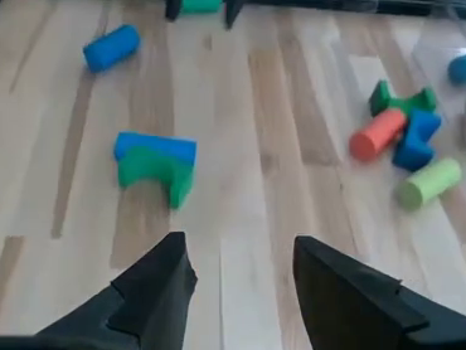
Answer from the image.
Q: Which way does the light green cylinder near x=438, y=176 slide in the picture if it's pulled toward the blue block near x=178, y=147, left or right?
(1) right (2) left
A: 2
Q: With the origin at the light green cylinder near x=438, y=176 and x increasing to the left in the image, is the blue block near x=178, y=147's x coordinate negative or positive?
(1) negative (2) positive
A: 2
